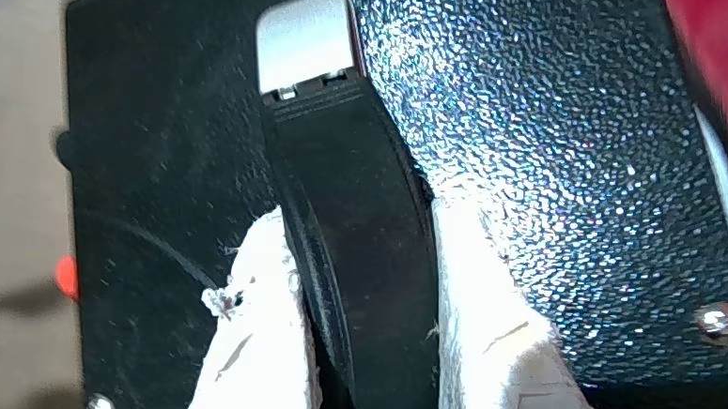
Find the distance between the spot at pixel x=6, y=224 and the camera. (Unit: centimetres) Round it. about 47 centimetres
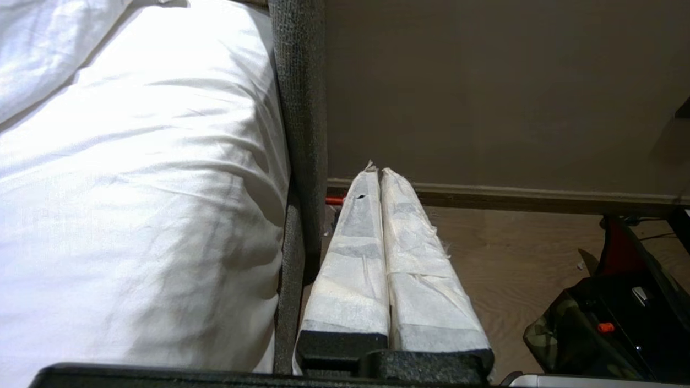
Find the distance between the spot at pixel x=652, y=83 and the camera. (Unit: centimetres) Round it. about 71 centimetres
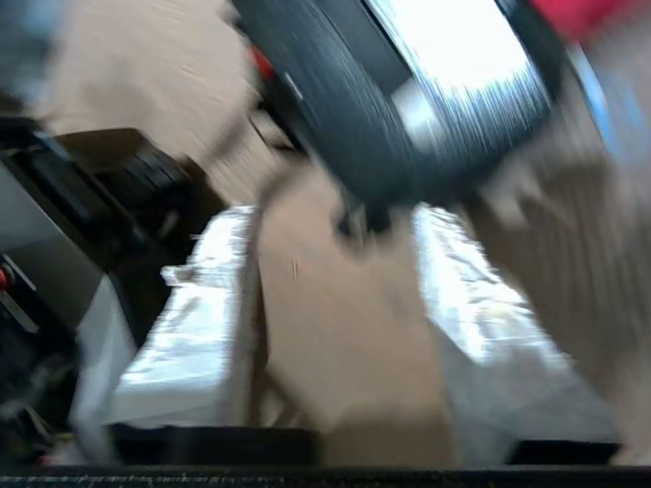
Find the distance between the spot at pixel x=296, y=169 and the camera. (Unit: centimetres) Round it. about 57 centimetres
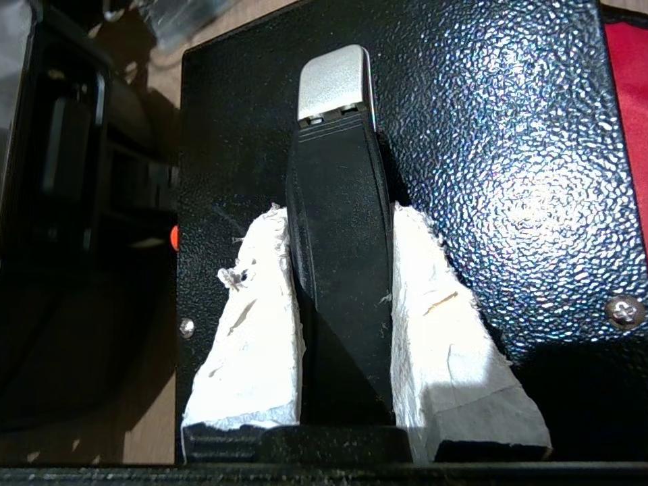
Find the distance between the spot at pixel x=381, y=48 and the camera. (Unit: centimetres) Round it. about 15 centimetres
